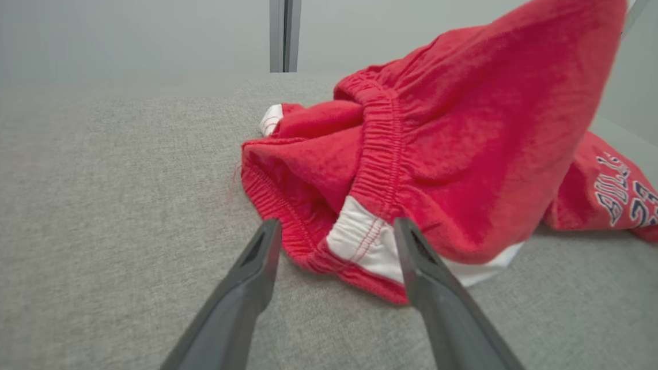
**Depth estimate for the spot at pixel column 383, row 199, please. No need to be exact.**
4 inches.

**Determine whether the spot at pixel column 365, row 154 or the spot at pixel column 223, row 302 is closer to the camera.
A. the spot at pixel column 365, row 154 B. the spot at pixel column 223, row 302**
B

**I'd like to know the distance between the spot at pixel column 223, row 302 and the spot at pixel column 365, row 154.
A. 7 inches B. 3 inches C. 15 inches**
B

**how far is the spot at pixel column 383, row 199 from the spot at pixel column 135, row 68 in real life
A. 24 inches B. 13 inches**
A

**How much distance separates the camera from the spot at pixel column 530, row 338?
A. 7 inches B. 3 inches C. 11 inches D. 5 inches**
D

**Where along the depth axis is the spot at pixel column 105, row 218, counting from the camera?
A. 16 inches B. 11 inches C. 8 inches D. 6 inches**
D

